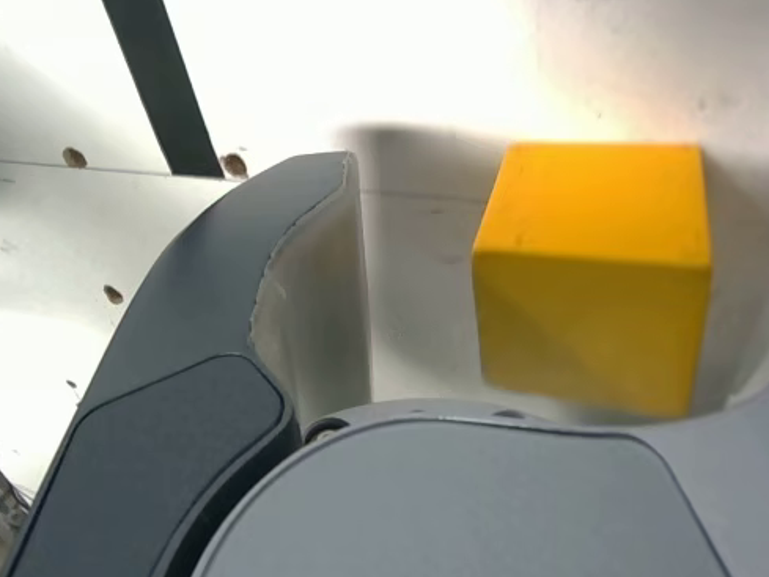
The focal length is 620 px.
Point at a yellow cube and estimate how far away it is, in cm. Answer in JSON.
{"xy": [595, 269], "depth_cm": 10.7}
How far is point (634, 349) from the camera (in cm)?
11.0
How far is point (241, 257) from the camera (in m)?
0.09
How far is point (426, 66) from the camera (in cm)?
13.9
